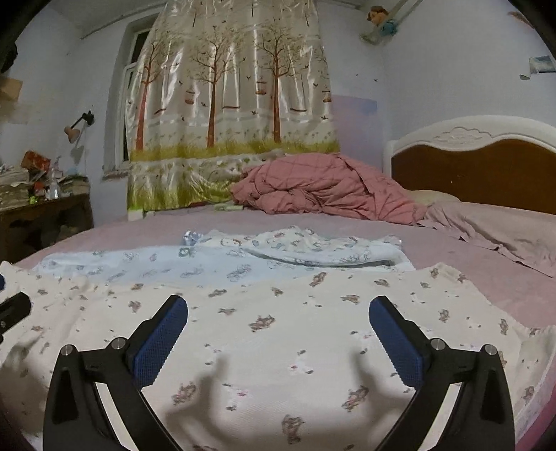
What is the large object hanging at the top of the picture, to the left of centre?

It is a curtain decorated with a pattern of trees.

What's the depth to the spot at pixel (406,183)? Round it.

128 cm

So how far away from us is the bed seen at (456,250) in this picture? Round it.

42 cm

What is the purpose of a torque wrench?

A torque wrench is used to tighten a fastener to a specified torque.

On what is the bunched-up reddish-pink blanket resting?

The bunched-up reddish-pink blanket is resting on the bed.

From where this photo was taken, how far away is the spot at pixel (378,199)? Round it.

83 cm

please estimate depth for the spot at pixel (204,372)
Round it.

14 cm

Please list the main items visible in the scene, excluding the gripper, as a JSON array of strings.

["bed", "patterned white fabric", "reddish-pink blanket", "curtain", "headboard", "window", "wall lamp"]

